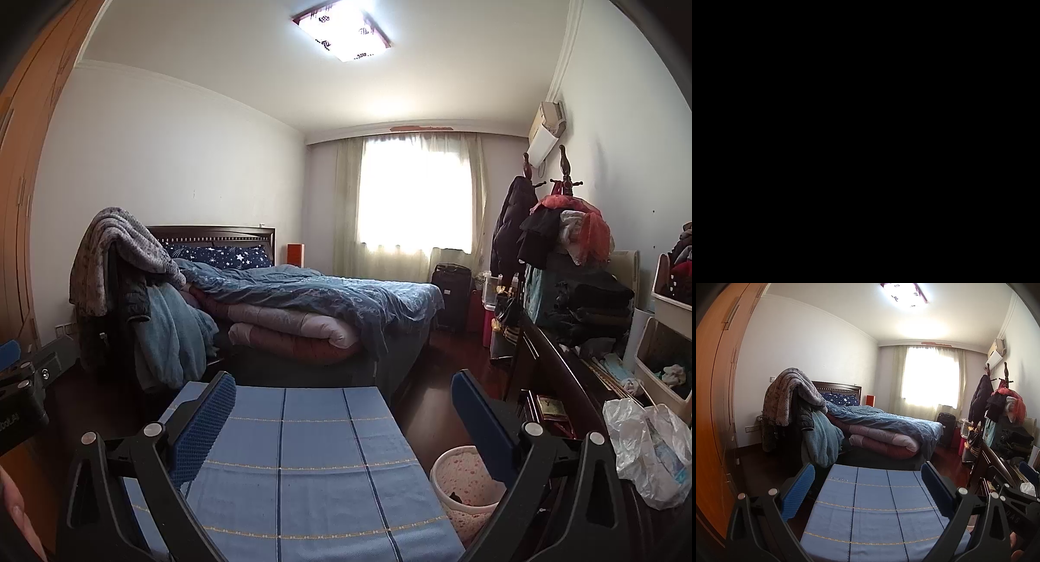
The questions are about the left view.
As for the spot at x=445, y=155 and the pink speckled wastebasket at x=463, y=480, the farther away is the spot at x=445, y=155.
As the crow flies, the pink speckled wastebasket at x=463, y=480 to the dark desk at x=557, y=368 is 0.47 metres.
The camera sees the dark desk at x=557, y=368 at a depth of 0.63 metres.
Between the spot at x=278, y=79 and the spot at x=136, y=164, the one that comes first in depth is the spot at x=136, y=164.
The real-world distance between the spot at x=422, y=275 and the spot at x=278, y=79 is approximately 2.84 metres.
The estimated depth of the spot at x=484, y=357 from the camera is 2.14 metres.
Between the spot at x=434, y=194 and the spot at x=544, y=370, the more distant from the lens is the spot at x=434, y=194.
The spot at x=422, y=275 is at a depth of 3.22 metres.
